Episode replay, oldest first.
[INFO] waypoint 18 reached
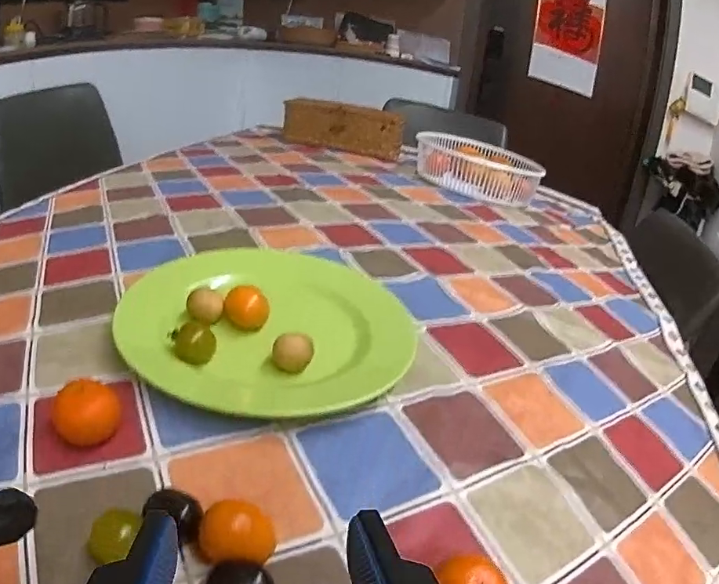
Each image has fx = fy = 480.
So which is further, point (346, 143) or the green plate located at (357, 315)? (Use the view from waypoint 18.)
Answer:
point (346, 143)
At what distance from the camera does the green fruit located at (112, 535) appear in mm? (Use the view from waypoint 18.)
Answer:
approximately 165 millimeters
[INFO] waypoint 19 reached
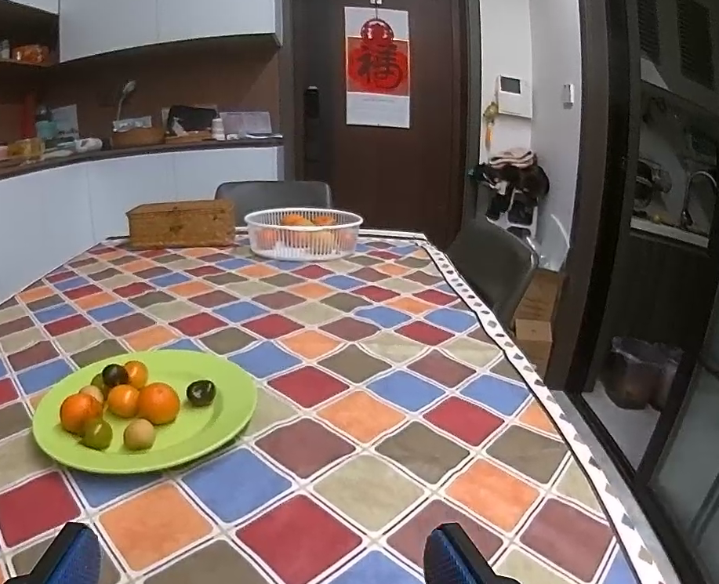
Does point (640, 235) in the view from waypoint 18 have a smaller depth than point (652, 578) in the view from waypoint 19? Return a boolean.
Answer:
false
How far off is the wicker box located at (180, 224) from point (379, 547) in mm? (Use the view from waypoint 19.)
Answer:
approximately 965 millimeters
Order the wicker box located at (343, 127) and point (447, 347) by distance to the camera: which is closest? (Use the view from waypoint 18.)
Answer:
point (447, 347)
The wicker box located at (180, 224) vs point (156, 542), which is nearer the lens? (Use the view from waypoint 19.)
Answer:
point (156, 542)
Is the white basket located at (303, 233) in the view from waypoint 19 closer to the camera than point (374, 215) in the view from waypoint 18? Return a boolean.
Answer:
false
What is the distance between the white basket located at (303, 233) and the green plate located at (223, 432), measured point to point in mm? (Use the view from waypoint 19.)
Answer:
approximately 632 millimeters
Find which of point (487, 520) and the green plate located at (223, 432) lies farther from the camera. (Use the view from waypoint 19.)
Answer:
the green plate located at (223, 432)
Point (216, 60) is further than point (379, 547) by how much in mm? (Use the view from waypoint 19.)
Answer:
approximately 1848 millimeters
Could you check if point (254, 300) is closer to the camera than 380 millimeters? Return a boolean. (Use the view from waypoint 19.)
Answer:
false
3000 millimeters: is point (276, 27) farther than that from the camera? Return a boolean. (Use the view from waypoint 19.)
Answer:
false
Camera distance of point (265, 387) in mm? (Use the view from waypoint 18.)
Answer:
approximately 294 millimeters
